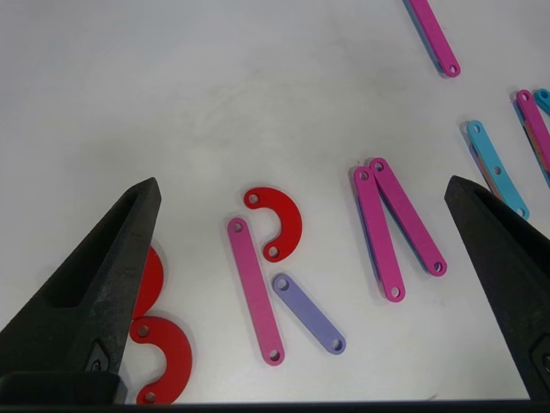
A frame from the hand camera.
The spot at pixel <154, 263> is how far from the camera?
30.2cm
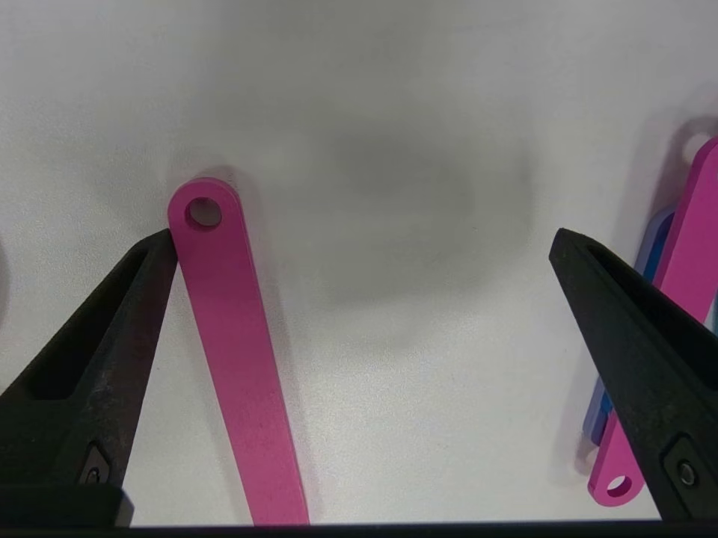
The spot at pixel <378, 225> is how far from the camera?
13.5cm
